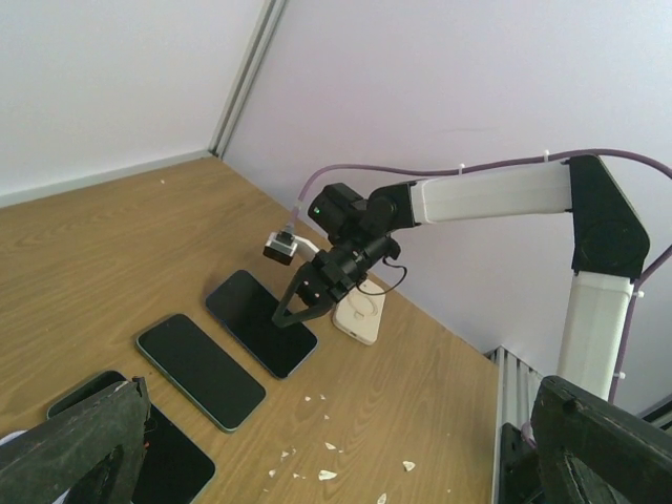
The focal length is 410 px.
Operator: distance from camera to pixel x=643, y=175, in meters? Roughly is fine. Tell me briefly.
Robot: From where the picture was taken, pixel x=643, y=175 is about 0.64 m away.
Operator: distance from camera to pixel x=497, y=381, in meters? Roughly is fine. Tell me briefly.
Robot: From where the picture was taken, pixel x=497, y=381 is about 0.74 m away.
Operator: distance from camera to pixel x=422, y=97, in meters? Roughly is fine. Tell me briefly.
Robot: From where the picture was taken, pixel x=422, y=97 is about 0.72 m away.
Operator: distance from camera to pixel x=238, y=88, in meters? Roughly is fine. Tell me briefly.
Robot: From where the picture was taken, pixel x=238, y=88 is about 0.82 m away.
